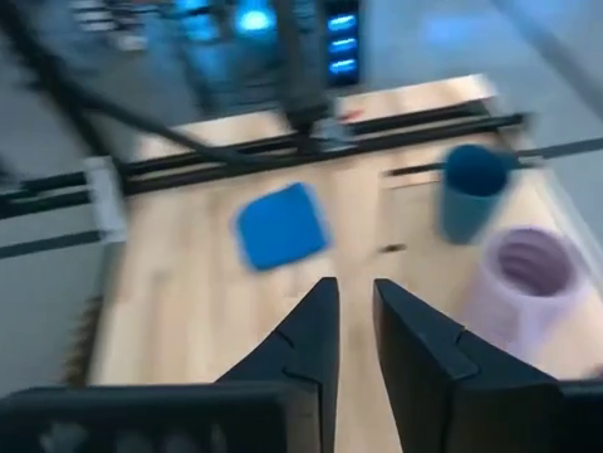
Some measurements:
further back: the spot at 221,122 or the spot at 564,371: The spot at 221,122
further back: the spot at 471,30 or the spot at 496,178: The spot at 471,30
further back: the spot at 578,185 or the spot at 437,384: The spot at 578,185
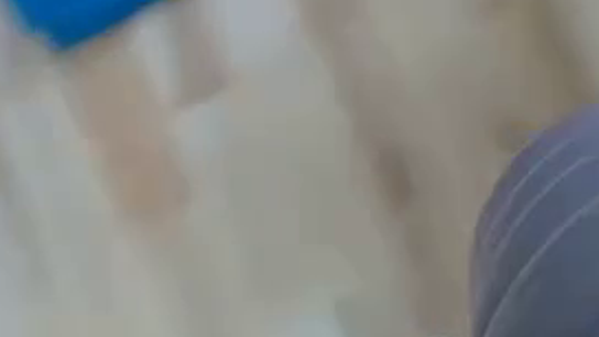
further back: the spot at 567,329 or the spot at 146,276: The spot at 146,276
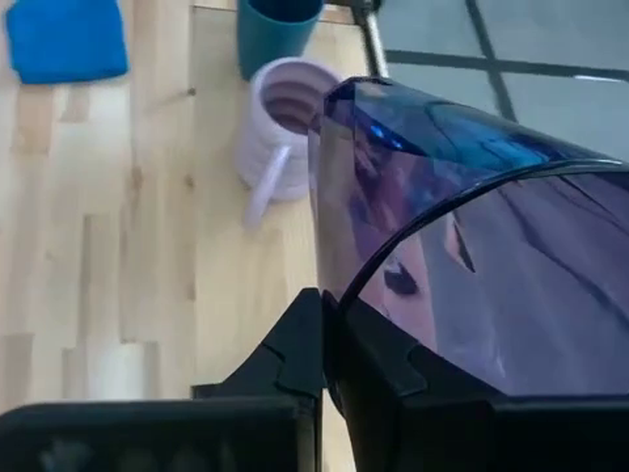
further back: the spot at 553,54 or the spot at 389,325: The spot at 553,54
